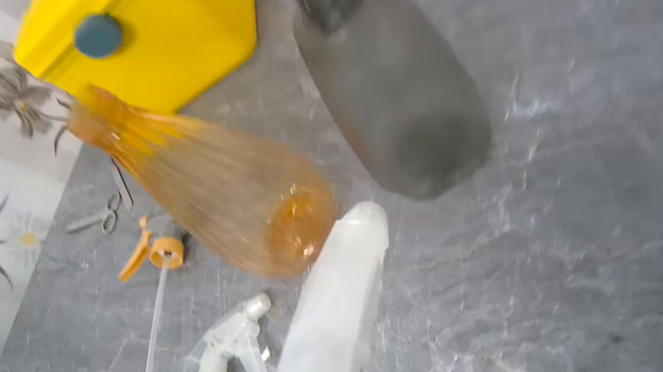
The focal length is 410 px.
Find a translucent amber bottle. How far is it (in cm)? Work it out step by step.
Pixel: (236, 187)
Edges: (175, 219), (223, 127)
Apparent span = √((223 - 175)² + (219 - 127)²) = 104 px
Physical span ≈ 6.1 cm
Depth = focal length × physical span / apparent span = 410 × 6.1 / 104 = 24.0 cm
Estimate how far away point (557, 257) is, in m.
0.226
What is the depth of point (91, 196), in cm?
57.9
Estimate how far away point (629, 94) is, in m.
0.229
